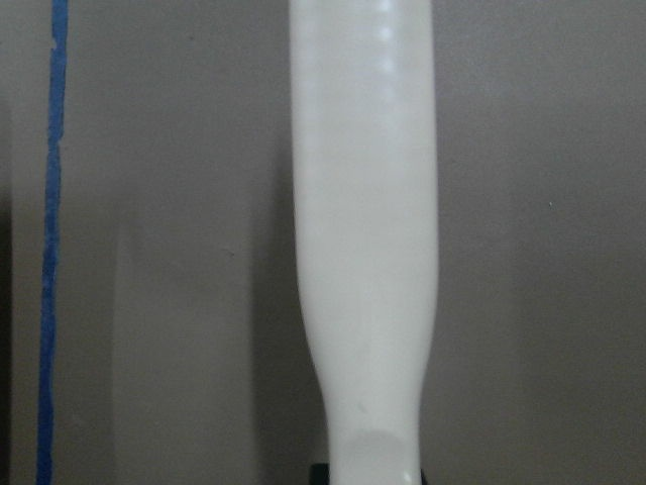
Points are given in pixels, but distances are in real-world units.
Operator: What is the distance between point (214, 336) and point (30, 374), measured point to point?
Robot: about 115mm
Operator: What is the distance between point (281, 123) and point (623, 43), measured point to point?
Robot: about 196mm
Operator: What is the distance between point (217, 340) and point (520, 403), measured point to point?
Robot: about 176mm
Operator: Let me know the depth of point (30, 374).
Robot: about 280mm
